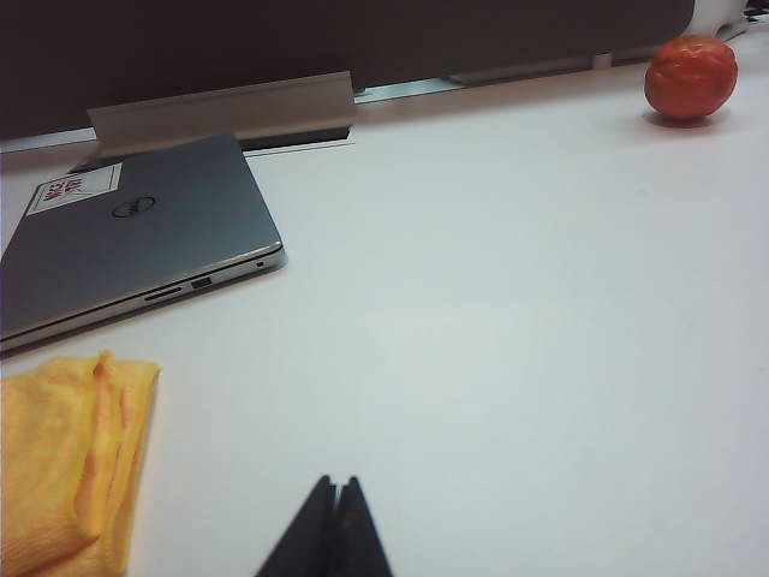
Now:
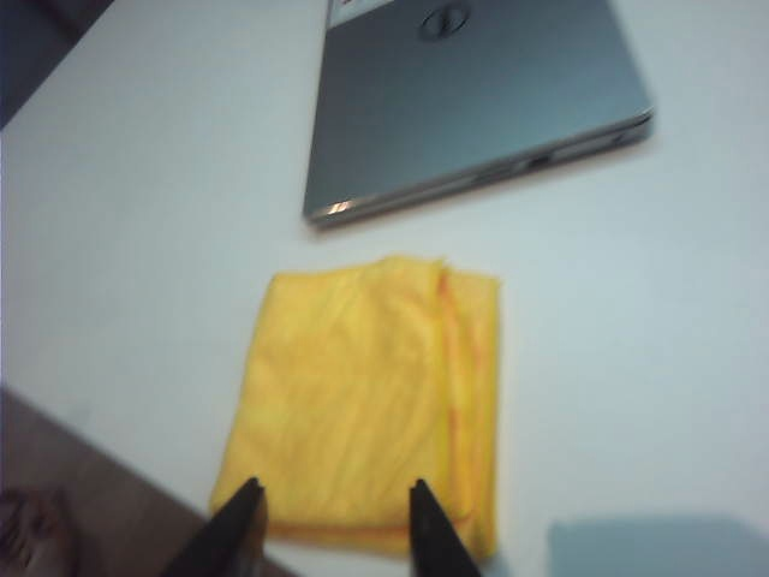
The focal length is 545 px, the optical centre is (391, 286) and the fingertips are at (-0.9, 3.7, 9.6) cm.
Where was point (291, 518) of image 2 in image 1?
out of view
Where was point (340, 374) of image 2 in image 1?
out of view
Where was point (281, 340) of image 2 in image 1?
out of view
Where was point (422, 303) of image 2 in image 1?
[75, 384]
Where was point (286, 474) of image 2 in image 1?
out of view
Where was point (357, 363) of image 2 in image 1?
out of view
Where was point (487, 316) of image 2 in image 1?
[140, 386]
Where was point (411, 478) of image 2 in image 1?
[37, 517]
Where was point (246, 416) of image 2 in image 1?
out of view
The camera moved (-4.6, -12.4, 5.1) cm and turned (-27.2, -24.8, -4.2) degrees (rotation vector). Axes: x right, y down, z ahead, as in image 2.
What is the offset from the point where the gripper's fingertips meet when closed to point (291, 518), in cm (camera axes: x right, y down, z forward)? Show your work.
In image 1: out of view, so can't triangulate
Estimated depth ≈ 26.6 cm
Right of the camera = (x − centre x) × depth ÷ focal length = (291 − 391) × 26.6 ÷ 545 = -4.9 cm
Down from the camera = (y − centre y) × depth ÷ focal length = (518 − 286) × 26.6 ÷ 545 = 11.3 cm
From the fingertips = (right, down, depth) − fingertips = (-4.9, 11.3, 26.6) − (-0.9, 3.7, 9.6) = (-4.0, 7.6, 17.0) cm
If I closed now, would that point be between the fingertips? no
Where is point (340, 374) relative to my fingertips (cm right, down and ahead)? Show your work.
In image 1: out of view, so can't triangulate
Estimated depth ≈ 30.4 cm
Right of the camera = (x − centre x) × depth ÷ focal length = (340 − 391) × 30.4 ÷ 545 = -2.8 cm
Down from the camera = (y − centre y) × depth ÷ focal length = (374 − 286) × 30.4 ÷ 545 = 4.9 cm
From the fingertips = (right, down, depth) − fingertips = (-2.8, 4.9, 30.4) − (-0.9, 3.7, 9.6) = (-1.9, 1.2, 20.8) cm
If I closed now, would that point be between the fingertips? no
